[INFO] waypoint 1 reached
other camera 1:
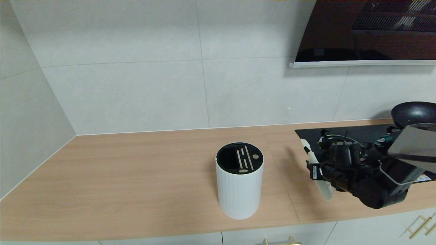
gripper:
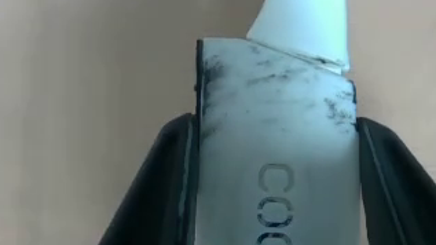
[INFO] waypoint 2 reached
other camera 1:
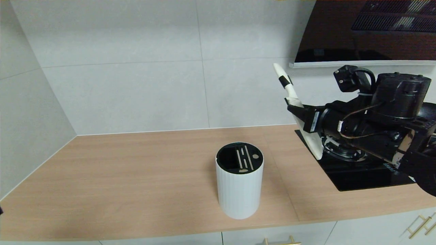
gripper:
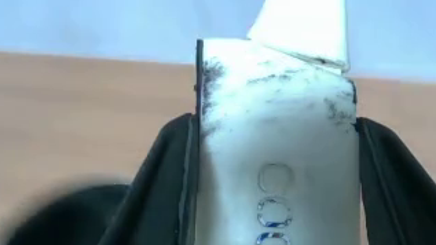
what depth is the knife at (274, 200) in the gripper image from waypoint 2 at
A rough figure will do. 5 inches
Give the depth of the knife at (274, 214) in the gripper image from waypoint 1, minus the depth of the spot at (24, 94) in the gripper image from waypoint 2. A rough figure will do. -32 inches
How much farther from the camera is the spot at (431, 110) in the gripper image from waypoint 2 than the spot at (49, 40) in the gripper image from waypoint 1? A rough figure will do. 17 inches
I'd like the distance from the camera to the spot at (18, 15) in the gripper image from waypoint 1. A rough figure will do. 10 inches
